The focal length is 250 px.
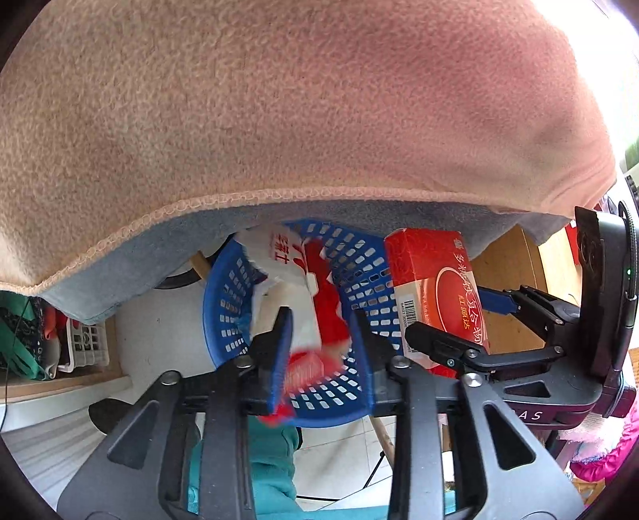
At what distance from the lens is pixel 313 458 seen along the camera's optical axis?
1.738 feet

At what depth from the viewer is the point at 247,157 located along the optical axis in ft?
0.207

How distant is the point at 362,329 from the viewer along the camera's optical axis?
0.329 ft

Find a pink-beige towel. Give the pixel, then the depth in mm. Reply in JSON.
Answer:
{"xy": [280, 100], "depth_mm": 50}

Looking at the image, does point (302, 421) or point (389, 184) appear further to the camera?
point (302, 421)

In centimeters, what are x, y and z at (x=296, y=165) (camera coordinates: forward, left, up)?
(7.1, 0.7, 2.7)

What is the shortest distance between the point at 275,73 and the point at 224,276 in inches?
9.43

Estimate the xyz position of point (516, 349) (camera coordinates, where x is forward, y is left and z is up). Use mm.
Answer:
(408, -461, -222)

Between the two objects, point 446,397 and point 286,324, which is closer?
point 446,397

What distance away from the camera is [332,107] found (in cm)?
5.5

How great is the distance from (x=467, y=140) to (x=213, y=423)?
12.0 cm

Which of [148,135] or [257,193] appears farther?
[257,193]

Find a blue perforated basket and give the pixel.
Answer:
(360, 256)

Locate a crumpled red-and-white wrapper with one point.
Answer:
(288,260)

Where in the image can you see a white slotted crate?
[86, 344]

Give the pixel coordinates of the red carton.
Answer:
(431, 280)

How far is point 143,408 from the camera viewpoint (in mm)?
48

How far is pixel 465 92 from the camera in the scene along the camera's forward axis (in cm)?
5.2

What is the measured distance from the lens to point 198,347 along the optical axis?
556 millimetres

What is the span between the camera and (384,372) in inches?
2.90

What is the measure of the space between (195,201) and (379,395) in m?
0.082
